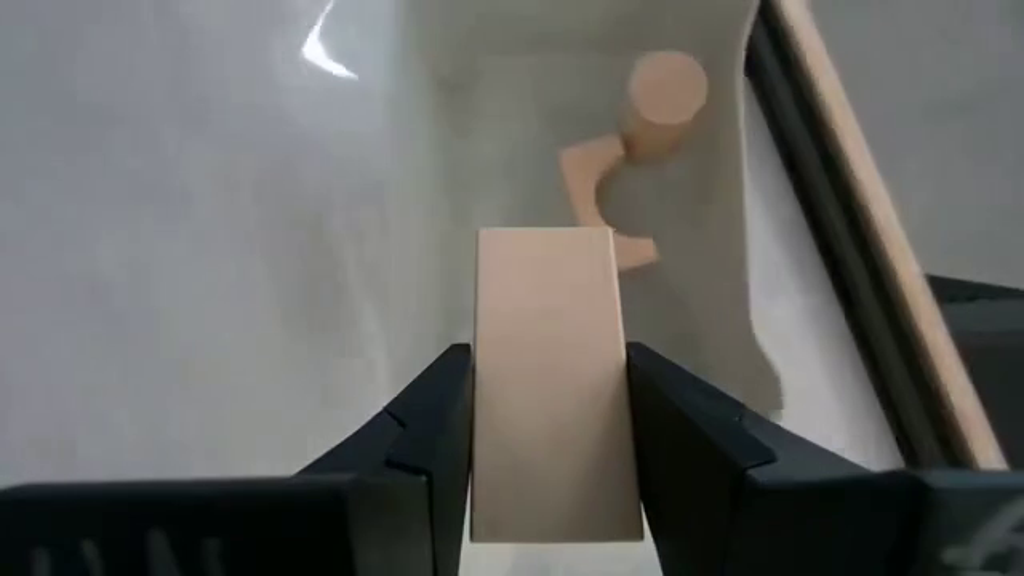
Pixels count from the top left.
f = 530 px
Query: If the tan wooden block @ (x=556, y=495) and the tan cylinder @ (x=666, y=79) were slid sideways until both sat on one line of sight from the camera, which would block the view of the other, the tan cylinder @ (x=666, y=79) or the tan wooden block @ (x=556, y=495)?
Result: The tan wooden block.
Query: If the gripper always grabs whichever remaining object is closest to the camera, would it grab the tan wooden block @ (x=556, y=495) earlier than the tan cylinder @ (x=666, y=79)?
Result: Yes.
